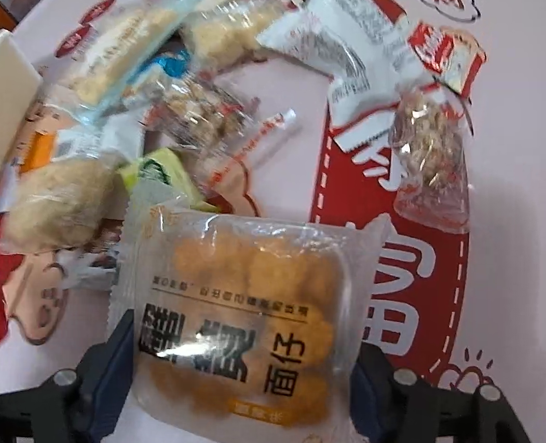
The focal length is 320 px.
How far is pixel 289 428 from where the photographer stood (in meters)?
0.083

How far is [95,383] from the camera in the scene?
0.066m

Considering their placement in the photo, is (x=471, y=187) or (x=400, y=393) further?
(x=471, y=187)

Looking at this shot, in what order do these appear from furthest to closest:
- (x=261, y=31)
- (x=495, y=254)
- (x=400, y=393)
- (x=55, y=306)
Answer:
(x=261, y=31), (x=55, y=306), (x=495, y=254), (x=400, y=393)

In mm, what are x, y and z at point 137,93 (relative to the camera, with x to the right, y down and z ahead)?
(-96, -95, 202)

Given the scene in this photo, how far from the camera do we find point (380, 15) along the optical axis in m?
0.171

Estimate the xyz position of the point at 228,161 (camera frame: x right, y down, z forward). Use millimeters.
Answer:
(-25, -34, 179)

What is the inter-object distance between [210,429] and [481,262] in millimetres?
161

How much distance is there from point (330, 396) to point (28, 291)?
0.723 ft

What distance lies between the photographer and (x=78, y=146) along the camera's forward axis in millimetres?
195

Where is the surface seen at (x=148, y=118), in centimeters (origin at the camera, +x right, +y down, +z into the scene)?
(-8.2, -7.0, 19.5)

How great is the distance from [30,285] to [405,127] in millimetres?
272

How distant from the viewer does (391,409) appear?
2.70 inches

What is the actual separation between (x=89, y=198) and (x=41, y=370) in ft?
0.421

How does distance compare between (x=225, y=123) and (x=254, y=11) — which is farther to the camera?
(x=254, y=11)

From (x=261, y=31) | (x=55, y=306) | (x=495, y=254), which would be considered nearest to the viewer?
(x=495, y=254)

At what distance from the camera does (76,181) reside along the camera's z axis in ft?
0.568

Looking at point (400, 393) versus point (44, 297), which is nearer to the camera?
point (400, 393)

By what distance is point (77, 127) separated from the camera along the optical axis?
0.204 m

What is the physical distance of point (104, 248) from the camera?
16.7 centimetres

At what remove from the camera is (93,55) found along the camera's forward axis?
21.3cm

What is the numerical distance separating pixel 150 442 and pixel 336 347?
0.134 meters

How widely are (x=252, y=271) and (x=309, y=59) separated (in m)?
0.162
